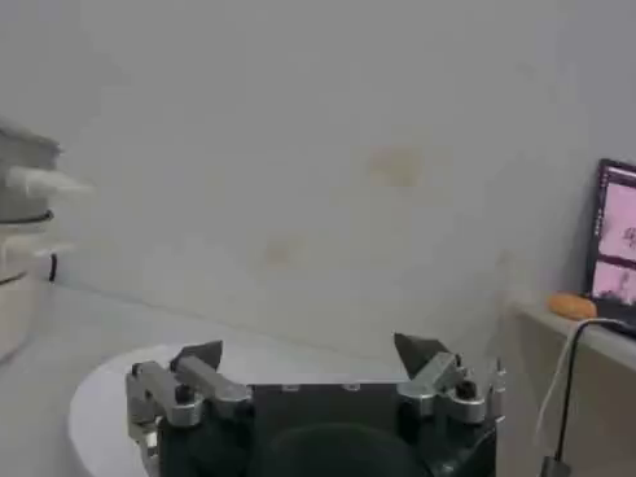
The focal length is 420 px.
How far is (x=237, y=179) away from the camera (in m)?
0.670

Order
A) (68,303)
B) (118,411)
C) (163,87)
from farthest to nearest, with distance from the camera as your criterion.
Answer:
(163,87)
(68,303)
(118,411)

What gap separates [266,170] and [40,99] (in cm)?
37.8

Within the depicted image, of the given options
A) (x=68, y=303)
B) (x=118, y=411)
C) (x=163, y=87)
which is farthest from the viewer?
(x=163, y=87)

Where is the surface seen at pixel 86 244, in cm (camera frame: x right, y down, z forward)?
(-38.2, 0.9, 66.9)

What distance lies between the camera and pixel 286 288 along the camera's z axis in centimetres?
68.9

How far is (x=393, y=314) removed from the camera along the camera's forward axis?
698 millimetres

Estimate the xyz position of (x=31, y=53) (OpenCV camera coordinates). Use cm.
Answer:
(-45.2, -29.2, 63.6)

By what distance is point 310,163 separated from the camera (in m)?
0.672

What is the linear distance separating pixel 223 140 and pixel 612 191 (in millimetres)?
608

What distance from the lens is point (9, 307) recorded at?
38.4cm

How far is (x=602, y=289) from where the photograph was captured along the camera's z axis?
656mm

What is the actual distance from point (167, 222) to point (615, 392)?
0.625m

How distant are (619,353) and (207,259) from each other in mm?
554

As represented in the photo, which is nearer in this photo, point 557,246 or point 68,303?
point 68,303

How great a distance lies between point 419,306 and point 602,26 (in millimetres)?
507

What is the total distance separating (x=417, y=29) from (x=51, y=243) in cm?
58.6

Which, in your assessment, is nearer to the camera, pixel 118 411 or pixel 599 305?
pixel 118 411

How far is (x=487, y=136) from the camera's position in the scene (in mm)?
677

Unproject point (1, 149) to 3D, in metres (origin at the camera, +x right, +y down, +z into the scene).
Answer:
(-0.260, -0.073, 0.329)

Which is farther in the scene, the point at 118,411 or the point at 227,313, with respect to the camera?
the point at 227,313

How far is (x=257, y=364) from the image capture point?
0.535m

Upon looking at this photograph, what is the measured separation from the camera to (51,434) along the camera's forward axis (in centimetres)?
32.2
